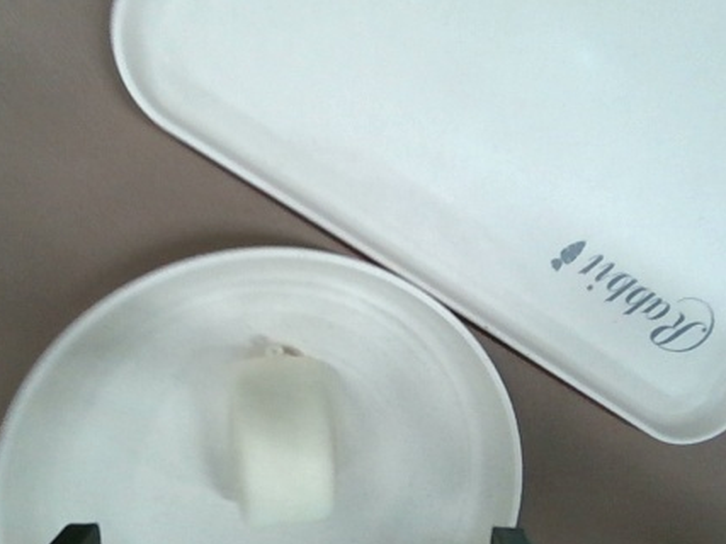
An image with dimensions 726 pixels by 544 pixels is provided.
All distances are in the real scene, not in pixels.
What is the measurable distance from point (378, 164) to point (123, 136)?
0.09 meters

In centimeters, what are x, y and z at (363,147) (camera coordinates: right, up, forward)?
(0.0, 4.6, 24.9)

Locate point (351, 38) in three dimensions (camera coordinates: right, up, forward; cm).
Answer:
(-0.5, 8.3, 24.2)

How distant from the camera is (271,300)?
0.25 m

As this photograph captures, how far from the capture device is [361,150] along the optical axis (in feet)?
0.82

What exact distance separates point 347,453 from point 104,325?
0.362ft

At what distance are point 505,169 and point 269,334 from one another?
113 millimetres

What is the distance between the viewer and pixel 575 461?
0.30 metres

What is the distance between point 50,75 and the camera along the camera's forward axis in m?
0.23

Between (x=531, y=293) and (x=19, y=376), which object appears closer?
(x=19, y=376)

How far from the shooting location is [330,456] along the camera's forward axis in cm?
23.5

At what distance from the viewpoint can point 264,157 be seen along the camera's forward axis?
0.793 feet

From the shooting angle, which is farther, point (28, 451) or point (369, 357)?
point (369, 357)

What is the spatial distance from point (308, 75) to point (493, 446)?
0.535 ft

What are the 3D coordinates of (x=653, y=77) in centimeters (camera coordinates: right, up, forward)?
(11.6, 7.7, 27.2)

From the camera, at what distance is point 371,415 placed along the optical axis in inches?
10.59

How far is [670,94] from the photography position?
27.6cm

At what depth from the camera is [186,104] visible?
23.2 centimetres

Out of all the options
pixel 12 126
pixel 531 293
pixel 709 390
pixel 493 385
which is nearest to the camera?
pixel 12 126

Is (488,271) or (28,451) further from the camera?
(488,271)

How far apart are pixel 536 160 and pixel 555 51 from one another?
1.62 inches

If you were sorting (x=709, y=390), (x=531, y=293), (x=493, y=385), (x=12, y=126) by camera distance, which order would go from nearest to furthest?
(x=12, y=126)
(x=493, y=385)
(x=531, y=293)
(x=709, y=390)

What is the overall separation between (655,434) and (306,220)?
18.6cm
